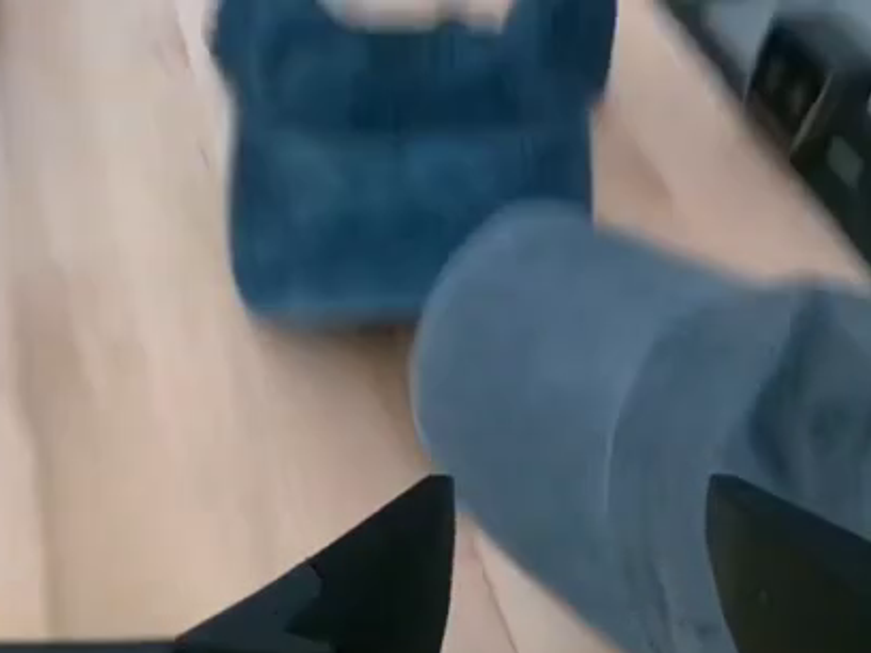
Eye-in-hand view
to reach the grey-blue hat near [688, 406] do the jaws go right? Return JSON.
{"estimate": true}
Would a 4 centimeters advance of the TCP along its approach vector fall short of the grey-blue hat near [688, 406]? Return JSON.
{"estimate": true}
